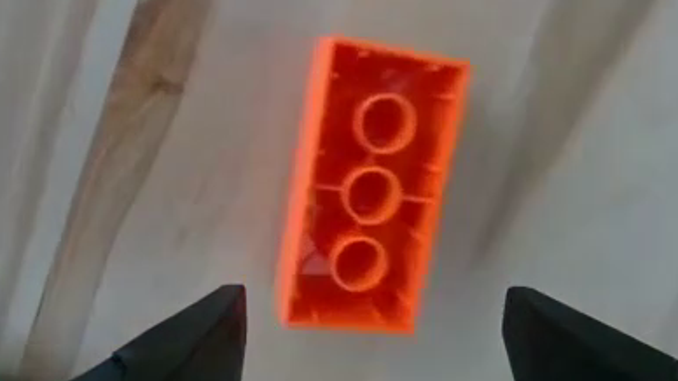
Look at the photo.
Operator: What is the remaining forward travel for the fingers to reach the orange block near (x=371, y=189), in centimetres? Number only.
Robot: 3.2
